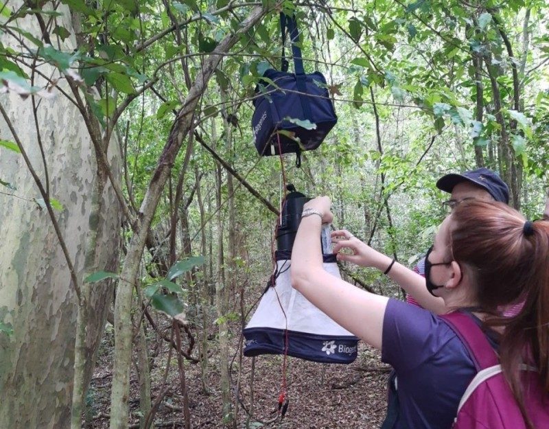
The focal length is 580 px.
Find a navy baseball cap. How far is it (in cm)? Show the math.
Position in the image: (478, 180)
Endpoints: (439, 178), (508, 188)
Span in pixels = √((508 − 439)² + (188 − 178)²) = 70 px
Real span ≈ 27.4 cm
Depth = focal length × real span / span in pixels = 580 × 27.4 / 70 = 227.0 cm
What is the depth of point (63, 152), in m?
2.197
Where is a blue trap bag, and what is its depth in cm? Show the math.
Position in the image: (293, 309)
Endpoints: (289, 193), (301, 358)
Span in pixels = √((301 − 289)² + (358 − 193)²) = 165 px
Real span ≈ 48.7 cm
Depth = focal length × real span / span in pixels = 580 × 48.7 / 165 = 171.2 cm
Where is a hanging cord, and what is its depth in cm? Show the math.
Position in the image: (273, 283)
Endpoints: (277, 132), (281, 419)
Span in pixels = √((281 − 277)² + (419 − 132)²) = 287 px
Real span ≈ 88.8 cm
Depth = focal length × real span / span in pixels = 580 × 88.8 / 287 = 179.5 cm
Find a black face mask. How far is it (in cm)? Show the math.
Position in the image: (428, 272)
Endpoints: (431, 246), (433, 296)
Span in pixels = √((433 − 431)² + (296 − 246)²) = 50 px
Real span ≈ 13.9 cm
Depth = focal length × real span / span in pixels = 580 × 13.9 / 50 = 161.2 cm
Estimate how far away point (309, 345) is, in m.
1.672
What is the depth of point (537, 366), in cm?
133.8
